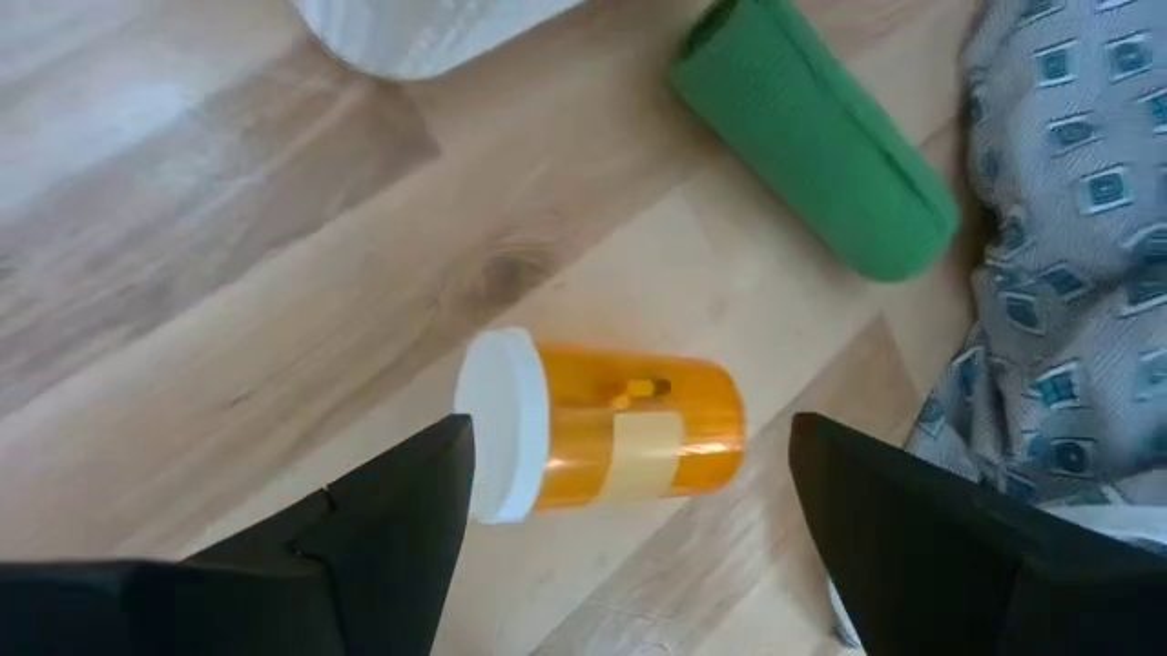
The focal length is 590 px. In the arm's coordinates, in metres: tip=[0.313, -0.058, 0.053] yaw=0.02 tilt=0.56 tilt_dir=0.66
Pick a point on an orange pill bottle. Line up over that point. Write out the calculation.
Orange pill bottle: pixel (602, 432)
Spot straight below the gripper: (581, 416)
Offset right in the picture ≈ 0.006 m
Offset up in the picture ≈ -0.004 m
Picture right, in the arm's axes = (cos(yaw), sin(yaw)) = (cos(0.02), sin(0.02)) = (1.000, 0.020)
Picture up, in the arm's axes = (-sin(yaw), cos(yaw)) = (-0.020, 1.000)
Move = offset right × picture right + offset up × picture up = 0.006 × (1.000, 0.020) + (-0.004) × (-0.020, 1.000) = (0.006, -0.004) m
New position = tip + move = (0.313, -0.058) + (0.006, -0.004) = (0.319, -0.062) m
Length of the move = √(0.006² + (-0.004)²) = 0.007 m
Lined up already (within 0.02 m)? 0.007 < 0.02, so yes
